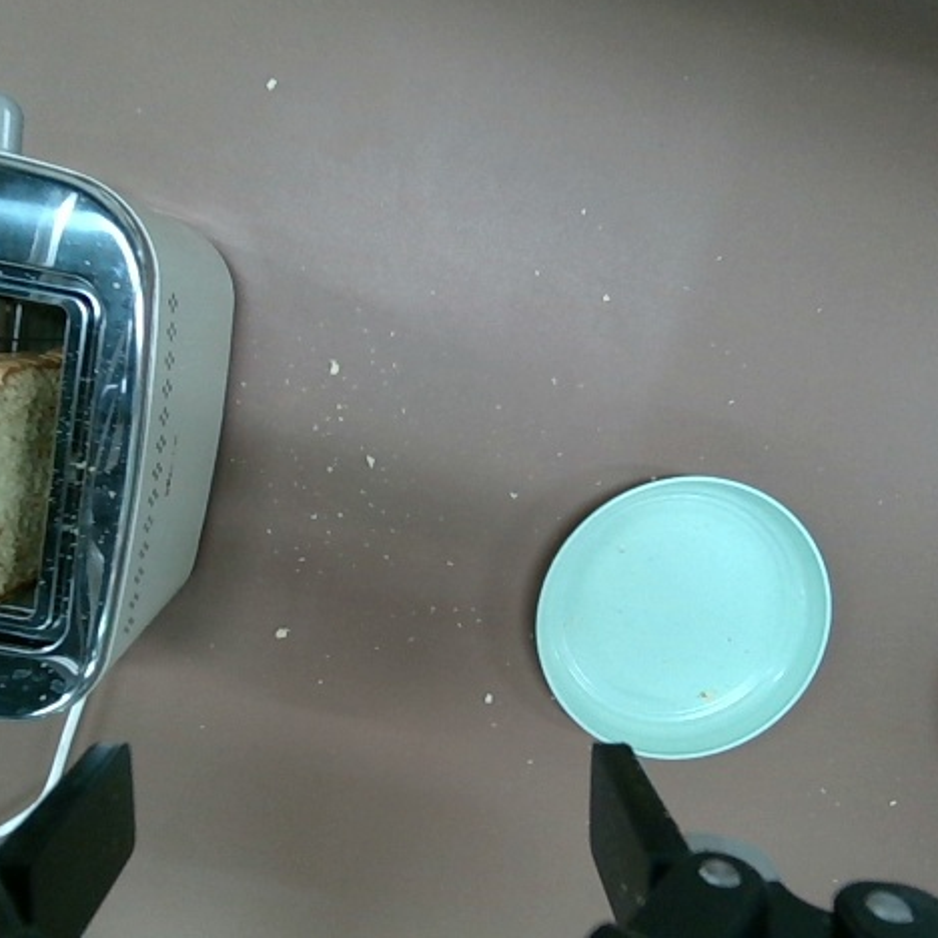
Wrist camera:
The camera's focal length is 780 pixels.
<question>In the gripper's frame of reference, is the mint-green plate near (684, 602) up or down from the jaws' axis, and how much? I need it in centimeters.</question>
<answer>6.4 centimetres down</answer>
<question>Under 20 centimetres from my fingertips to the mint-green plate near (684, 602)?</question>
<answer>no</answer>
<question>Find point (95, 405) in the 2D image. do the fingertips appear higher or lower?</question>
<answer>lower</answer>
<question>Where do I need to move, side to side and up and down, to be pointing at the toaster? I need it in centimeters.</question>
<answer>14.4 centimetres left and 13.3 centimetres up</answer>
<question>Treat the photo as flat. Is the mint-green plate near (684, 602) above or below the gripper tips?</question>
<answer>above</answer>
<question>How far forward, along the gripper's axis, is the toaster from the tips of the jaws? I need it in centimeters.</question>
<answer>about 16.2 centimetres</answer>
